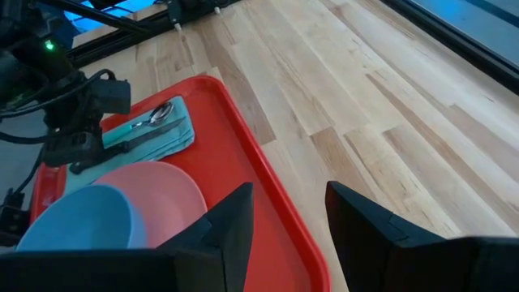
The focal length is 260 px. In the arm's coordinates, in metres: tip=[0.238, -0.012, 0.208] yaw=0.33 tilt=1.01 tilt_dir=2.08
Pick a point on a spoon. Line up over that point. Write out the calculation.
Spoon: at (159, 114)
Spot straight below the gripper: (329, 279)
Gap right in the image ≈ -0.259 m
Gap up in the image ≈ 0.274 m
Image right, in the arm's axes = (cos(yaw), sin(yaw)) = (cos(0.33), sin(0.33)) = (0.946, 0.324)
Image up, in the arm's axes = (-sin(yaw), cos(yaw)) = (-0.324, 0.946)
Move = gap right × image right + gap up × image up = -0.259 × (0.946, 0.324) + 0.274 × (-0.324, 0.946) = (-0.334, 0.175) m
Target = tip + move = (0.238, -0.012) + (-0.334, 0.175) = (-0.096, 0.163) m
Distance to move = √((-0.334)² + 0.175²) = 0.377 m
Lined up to begin with (within 0.02 m)? 0.377 ≥ 0.02, so no
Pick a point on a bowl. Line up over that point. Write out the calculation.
Bowl: at (92, 220)
Spot straight below the gripper: (329, 279)
Gap right in the image ≈ -0.295 m
Gap up in the image ≈ 0.076 m
Image right, in the arm's axes = (cos(yaw), sin(yaw)) = (cos(0.33), sin(0.33)) = (0.946, 0.324)
Image up, in the arm's axes = (-sin(yaw), cos(yaw)) = (-0.324, 0.946)
Move = gap right × image right + gap up × image up = -0.295 × (0.946, 0.324) + 0.076 × (-0.324, 0.946) = (-0.304, -0.024) m
Target = tip + move = (0.238, -0.012) + (-0.304, -0.024) = (-0.066, -0.036) m
Distance to move = √((-0.304)² + (-0.024)²) = 0.305 m
Lined up to begin with (within 0.02 m)? 0.305 ≥ 0.02, so no
